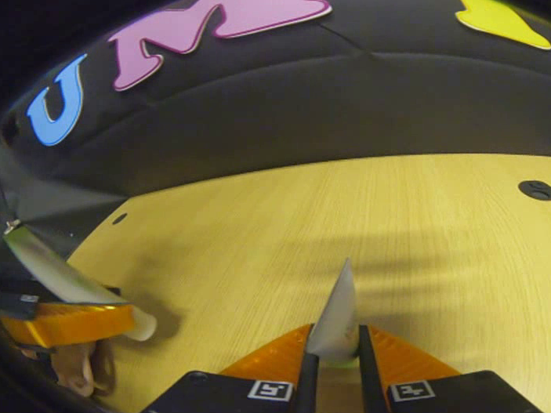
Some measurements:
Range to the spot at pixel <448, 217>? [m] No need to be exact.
Roughly 0.21 metres.
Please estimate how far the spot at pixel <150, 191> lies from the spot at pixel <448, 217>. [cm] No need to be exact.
roughly 70 centimetres
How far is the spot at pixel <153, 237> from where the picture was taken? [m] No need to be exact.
Somewhere near 0.42 metres.
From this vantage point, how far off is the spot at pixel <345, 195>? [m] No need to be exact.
The camera is 0.32 metres from the spot at pixel <345, 195>.
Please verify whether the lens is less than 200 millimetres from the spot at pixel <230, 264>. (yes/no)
no
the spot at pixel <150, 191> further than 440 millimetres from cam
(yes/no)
yes
